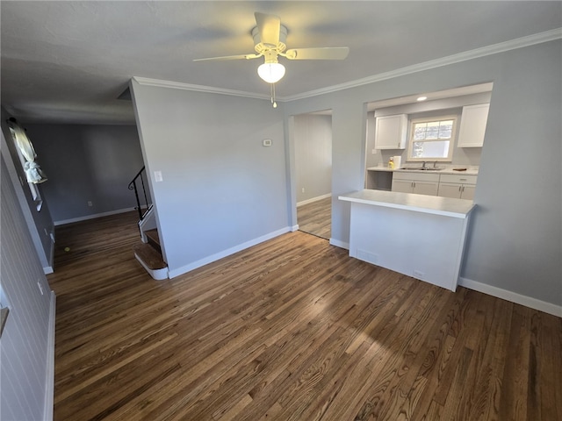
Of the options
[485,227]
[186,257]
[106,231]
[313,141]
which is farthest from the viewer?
[313,141]

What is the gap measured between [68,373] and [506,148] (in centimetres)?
404

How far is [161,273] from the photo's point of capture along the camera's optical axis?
114 inches

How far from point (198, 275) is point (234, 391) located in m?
1.64

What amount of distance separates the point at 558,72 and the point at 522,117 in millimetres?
341

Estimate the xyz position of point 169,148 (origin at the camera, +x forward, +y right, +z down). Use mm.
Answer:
(2668, -1288, -718)

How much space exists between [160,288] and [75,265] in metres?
1.76

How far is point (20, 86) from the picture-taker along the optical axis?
2.42 m

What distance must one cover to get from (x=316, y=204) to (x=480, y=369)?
4.63 m

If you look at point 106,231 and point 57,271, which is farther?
point 106,231

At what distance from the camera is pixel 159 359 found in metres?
1.82

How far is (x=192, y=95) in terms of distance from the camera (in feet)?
9.04

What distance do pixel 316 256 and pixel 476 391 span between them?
2.04 m

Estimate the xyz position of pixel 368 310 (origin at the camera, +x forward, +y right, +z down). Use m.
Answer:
(2.22, 0.84, 0.96)

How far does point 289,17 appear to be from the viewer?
1376 mm

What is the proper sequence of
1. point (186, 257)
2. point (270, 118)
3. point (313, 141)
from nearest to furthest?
point (186, 257) < point (270, 118) < point (313, 141)

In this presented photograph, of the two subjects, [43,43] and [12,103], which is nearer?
[43,43]

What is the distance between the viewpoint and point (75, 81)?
2.32 metres

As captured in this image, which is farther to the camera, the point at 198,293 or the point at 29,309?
the point at 198,293

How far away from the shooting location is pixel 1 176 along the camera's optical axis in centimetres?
196

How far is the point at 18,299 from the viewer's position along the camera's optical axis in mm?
1476

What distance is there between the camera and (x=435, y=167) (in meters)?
4.89

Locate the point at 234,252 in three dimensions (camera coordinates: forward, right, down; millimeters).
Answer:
(3523, -719, 639)
